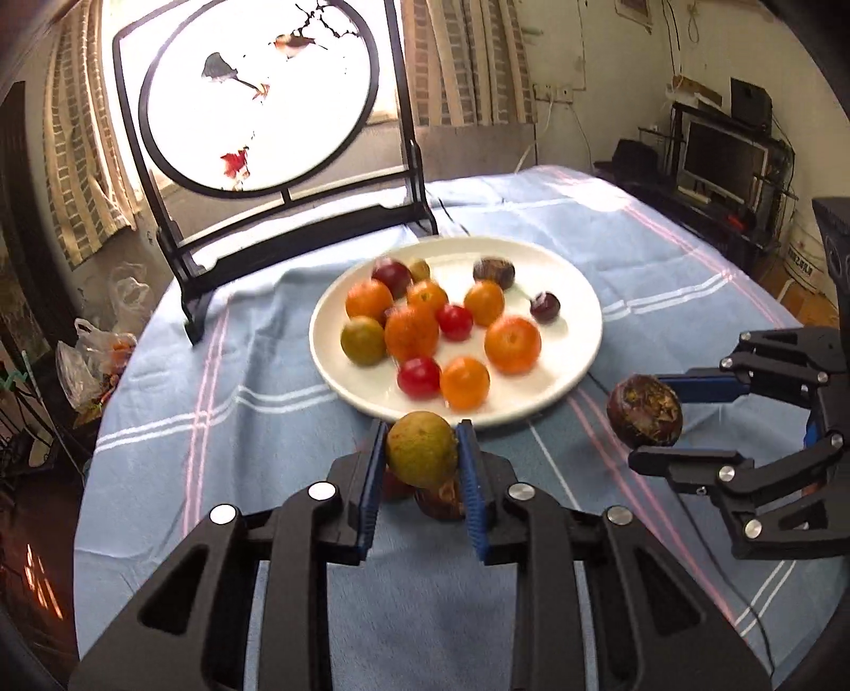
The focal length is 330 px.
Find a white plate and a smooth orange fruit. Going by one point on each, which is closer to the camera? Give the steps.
White plate: pixel (571, 342), depth ≈ 25.2 cm
Smooth orange fruit: pixel (511, 339), depth ≈ 22.8 cm
Compare the depths: 22.8 < 25.2
Closer: smooth orange fruit
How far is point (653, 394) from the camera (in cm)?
12.1
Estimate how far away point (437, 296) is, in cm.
27.7
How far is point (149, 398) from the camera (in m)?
0.27
